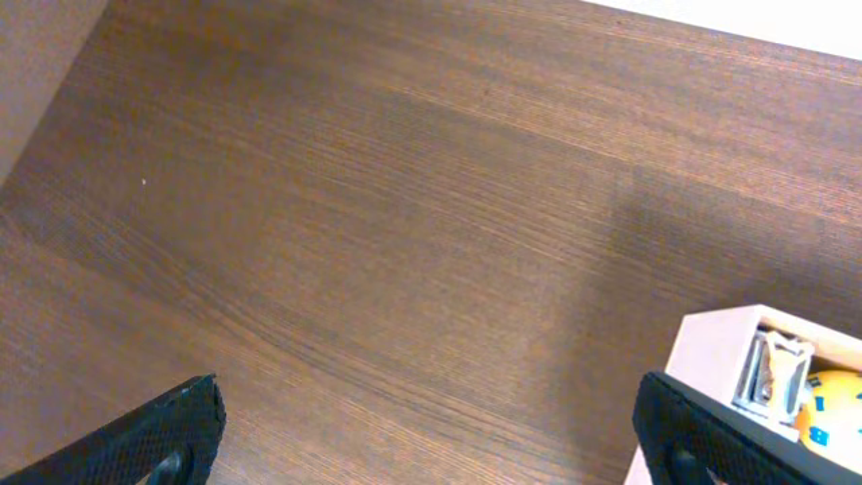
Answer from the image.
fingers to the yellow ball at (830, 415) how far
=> 312 millimetres from the fingertips.
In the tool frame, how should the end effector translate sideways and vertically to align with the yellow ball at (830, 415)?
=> Move 248 millimetres to the right and 142 millimetres down.
